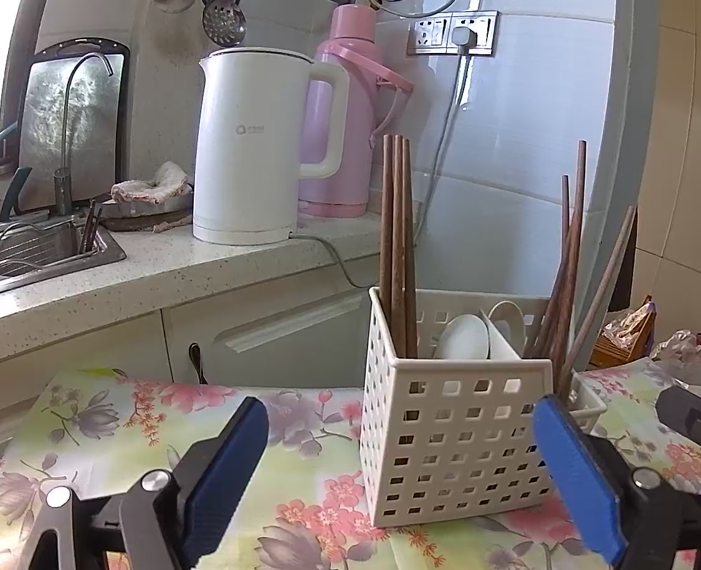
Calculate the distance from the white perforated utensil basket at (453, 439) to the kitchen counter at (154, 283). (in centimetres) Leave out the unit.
32.8
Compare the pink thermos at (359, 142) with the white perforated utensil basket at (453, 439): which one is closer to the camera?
white perforated utensil basket
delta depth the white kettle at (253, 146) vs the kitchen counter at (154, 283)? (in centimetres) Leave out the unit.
6.7
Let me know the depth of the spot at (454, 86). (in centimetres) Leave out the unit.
57.6
